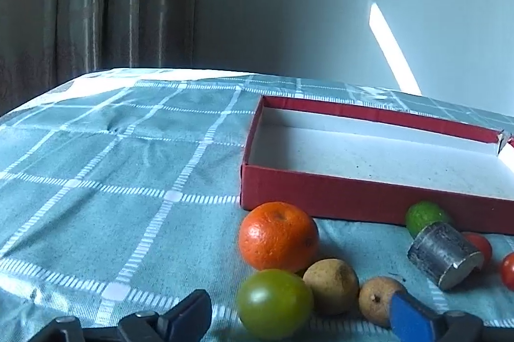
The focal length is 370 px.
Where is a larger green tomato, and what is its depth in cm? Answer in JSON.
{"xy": [275, 304], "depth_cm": 15.2}
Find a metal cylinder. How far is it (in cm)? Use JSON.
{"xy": [444, 255], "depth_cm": 19.9}
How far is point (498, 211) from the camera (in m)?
0.26
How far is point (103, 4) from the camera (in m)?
0.79
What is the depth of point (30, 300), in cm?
15.0
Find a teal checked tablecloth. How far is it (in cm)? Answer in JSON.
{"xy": [69, 191], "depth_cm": 24.4}
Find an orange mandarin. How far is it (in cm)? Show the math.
Pixel: (278, 235)
Edges: (238, 233), (318, 239)
Span in pixels = √((318 − 238)² + (239 − 233)²) = 80 px
Real span ≈ 4.5 cm
Depth = focal length × real span / span in pixels = 370 × 4.5 / 80 = 20.8 cm
